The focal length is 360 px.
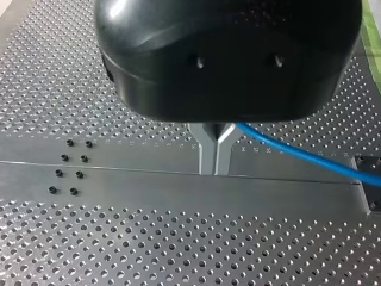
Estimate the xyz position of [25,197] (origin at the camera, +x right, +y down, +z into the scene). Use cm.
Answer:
(-23.3, 7.7, 50.9)

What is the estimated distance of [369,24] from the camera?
0.827 m

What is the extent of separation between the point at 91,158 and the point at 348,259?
38.8cm

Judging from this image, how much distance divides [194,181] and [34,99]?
33.2 cm

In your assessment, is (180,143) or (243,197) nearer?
(243,197)

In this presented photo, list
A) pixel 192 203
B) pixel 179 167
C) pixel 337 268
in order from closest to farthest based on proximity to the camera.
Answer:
1. pixel 337 268
2. pixel 192 203
3. pixel 179 167

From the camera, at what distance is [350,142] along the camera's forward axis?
0.592 metres

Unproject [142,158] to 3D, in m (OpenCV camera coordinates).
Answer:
(-0.075, 0.023, 0.561)

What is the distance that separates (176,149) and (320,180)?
223mm

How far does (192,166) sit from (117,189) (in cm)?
11.8

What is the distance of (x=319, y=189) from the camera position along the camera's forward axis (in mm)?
529

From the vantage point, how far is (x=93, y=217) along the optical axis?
490 millimetres

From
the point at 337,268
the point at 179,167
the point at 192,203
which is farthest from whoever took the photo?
the point at 179,167

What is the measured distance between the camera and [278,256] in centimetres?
46.0

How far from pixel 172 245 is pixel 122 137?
206mm

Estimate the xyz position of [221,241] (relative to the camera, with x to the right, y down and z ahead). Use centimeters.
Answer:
(4.0, 12.9, 47.1)

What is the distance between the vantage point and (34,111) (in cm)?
62.2

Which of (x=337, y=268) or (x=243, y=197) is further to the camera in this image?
(x=243, y=197)

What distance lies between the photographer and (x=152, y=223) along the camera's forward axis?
0.486 meters

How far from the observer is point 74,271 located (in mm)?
441

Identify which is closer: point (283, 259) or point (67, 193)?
point (283, 259)

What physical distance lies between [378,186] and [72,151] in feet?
1.513

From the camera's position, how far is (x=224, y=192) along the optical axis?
1.712ft
